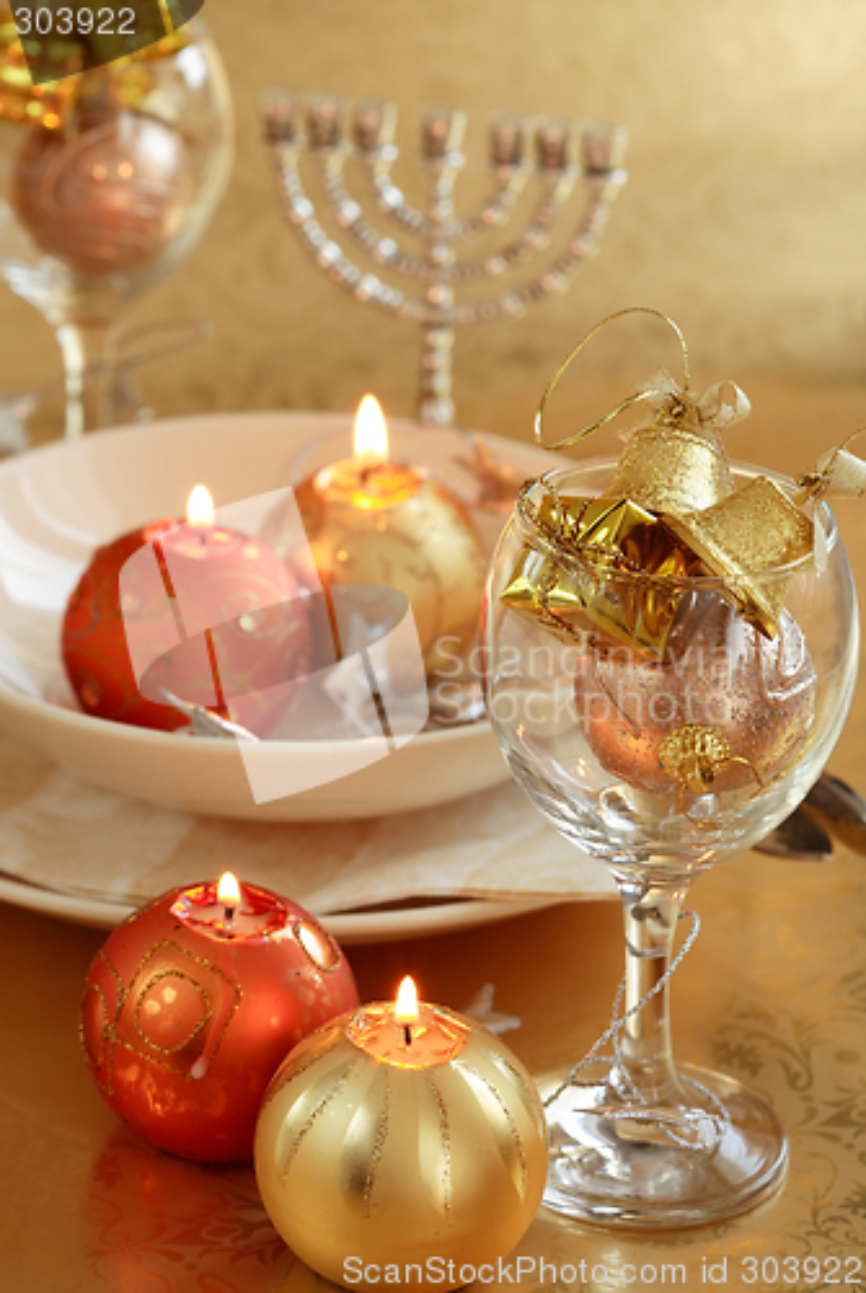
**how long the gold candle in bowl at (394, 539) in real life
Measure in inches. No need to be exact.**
3 inches.

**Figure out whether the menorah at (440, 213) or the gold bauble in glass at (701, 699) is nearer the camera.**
The gold bauble in glass.

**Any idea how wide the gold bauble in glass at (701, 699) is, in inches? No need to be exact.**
2 inches.

